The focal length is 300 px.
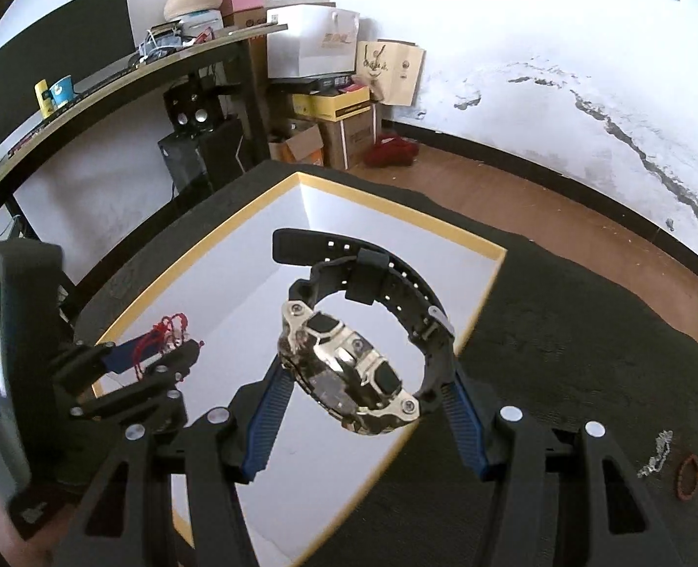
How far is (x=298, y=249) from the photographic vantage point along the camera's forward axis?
5.05 inches

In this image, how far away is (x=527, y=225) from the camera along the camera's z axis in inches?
42.48

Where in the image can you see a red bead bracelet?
(687,477)

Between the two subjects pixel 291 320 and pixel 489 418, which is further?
pixel 291 320

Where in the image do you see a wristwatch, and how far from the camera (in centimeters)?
[355, 368], 8.5 centimeters

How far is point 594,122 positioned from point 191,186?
1.79m

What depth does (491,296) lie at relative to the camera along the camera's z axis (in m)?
0.33

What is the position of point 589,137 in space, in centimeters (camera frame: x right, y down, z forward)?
(108.7, -67.5, 92.0)

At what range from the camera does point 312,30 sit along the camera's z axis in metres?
0.90

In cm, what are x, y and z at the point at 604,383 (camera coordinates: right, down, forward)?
(28.7, 11.6, 23.4)

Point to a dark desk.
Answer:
(119, 84)

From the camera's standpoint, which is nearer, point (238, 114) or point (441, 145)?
point (238, 114)

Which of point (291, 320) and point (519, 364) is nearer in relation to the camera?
point (291, 320)

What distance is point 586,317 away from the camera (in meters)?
0.29

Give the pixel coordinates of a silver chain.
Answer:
[662,454]

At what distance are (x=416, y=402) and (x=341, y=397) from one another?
0.074 feet

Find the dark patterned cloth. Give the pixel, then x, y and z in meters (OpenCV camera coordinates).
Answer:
(585, 344), at (0.279, 0.073, 0.270)

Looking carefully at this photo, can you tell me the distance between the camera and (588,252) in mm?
956

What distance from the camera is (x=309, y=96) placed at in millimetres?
1135

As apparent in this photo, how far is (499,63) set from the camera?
3.192 feet

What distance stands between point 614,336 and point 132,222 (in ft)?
5.32

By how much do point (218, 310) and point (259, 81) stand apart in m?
1.21
